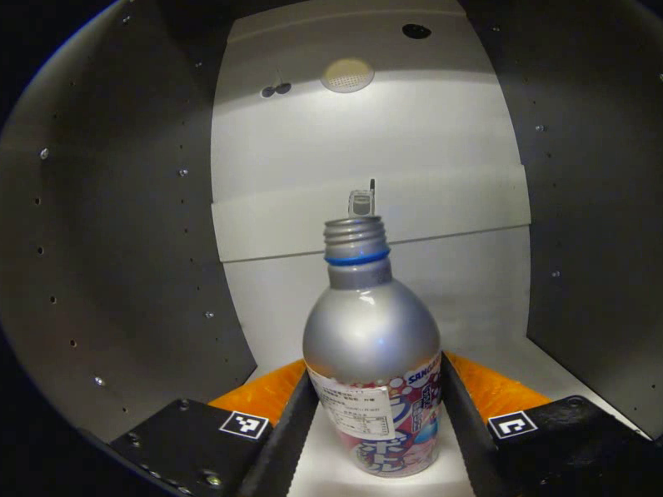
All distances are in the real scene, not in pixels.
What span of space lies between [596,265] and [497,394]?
0.147 meters

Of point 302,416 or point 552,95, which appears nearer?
point 302,416

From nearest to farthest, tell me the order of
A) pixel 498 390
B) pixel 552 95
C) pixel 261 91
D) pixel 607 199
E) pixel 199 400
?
1. pixel 498 390
2. pixel 607 199
3. pixel 552 95
4. pixel 199 400
5. pixel 261 91

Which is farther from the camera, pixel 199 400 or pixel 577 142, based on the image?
pixel 199 400

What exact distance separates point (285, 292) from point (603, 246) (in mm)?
297

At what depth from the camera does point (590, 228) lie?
0.423 feet

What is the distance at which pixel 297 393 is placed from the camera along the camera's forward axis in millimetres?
107

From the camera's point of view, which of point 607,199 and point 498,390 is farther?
point 607,199

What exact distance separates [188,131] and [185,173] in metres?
0.054

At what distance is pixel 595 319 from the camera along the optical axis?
4.90 inches

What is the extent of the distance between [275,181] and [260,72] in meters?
0.173

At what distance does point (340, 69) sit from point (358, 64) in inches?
0.87

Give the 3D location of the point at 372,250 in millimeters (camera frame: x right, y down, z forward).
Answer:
(16, 1, 103)

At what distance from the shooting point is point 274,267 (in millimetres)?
278

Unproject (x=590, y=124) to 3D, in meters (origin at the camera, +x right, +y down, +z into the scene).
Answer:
(0.174, -0.102, 0.098)

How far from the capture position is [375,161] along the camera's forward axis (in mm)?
244

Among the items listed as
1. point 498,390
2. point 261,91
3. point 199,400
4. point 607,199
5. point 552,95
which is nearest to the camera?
point 498,390

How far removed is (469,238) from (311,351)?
7.96 inches

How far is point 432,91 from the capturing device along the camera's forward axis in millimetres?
222

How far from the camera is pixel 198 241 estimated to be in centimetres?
25.3

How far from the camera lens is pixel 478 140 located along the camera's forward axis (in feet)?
0.720

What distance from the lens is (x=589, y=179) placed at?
0.119 meters

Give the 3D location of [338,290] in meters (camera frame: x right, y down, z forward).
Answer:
(0.003, 0.020, 0.109)
